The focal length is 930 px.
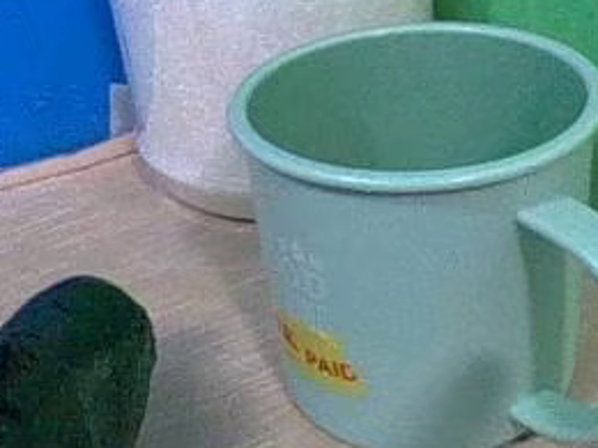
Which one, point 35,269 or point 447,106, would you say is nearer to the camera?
point 447,106

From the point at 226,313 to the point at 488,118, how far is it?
0.099 meters

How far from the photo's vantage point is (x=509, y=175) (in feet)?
0.568

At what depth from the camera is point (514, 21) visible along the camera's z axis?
291mm

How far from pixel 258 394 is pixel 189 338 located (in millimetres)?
34

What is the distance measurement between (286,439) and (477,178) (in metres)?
0.094

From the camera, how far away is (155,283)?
297 millimetres

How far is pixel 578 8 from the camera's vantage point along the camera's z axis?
0.263 meters

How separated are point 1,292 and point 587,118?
0.197 meters

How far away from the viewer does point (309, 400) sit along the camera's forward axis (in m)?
0.228

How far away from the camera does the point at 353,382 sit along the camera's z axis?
209mm

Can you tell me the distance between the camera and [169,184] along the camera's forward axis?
12.97 inches

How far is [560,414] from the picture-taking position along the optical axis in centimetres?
20.6

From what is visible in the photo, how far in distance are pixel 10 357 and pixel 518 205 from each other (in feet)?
0.388

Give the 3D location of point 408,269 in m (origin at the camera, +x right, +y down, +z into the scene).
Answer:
(0.022, 0.009, 0.185)

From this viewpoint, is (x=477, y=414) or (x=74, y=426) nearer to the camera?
(x=74, y=426)

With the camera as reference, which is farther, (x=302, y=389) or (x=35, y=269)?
(x=35, y=269)

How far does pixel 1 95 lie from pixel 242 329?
0.518 feet

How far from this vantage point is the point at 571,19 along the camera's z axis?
26.7 cm

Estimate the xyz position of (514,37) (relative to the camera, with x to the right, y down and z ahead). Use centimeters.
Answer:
(5.3, -4.6, 22.3)

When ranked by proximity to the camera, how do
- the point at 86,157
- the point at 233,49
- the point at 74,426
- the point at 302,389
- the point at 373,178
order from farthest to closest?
the point at 86,157, the point at 233,49, the point at 302,389, the point at 373,178, the point at 74,426

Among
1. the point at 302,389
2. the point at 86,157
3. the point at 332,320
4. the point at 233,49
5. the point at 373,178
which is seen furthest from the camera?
the point at 86,157

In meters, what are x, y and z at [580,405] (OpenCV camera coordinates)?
(0.066, 0.042, 0.211)
